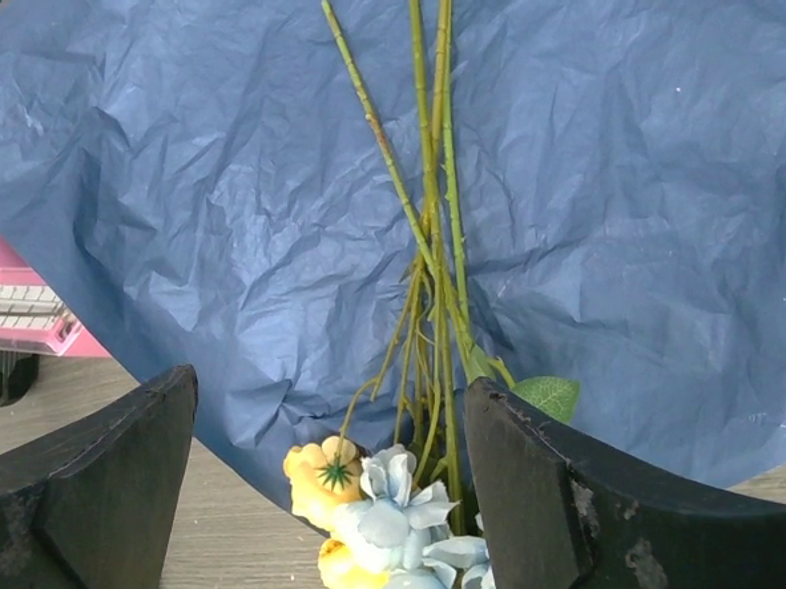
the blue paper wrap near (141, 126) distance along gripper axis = 28.4 cm
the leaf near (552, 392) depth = 28.5 cm
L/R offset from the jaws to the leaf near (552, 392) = 10.9 cm right
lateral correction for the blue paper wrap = Left
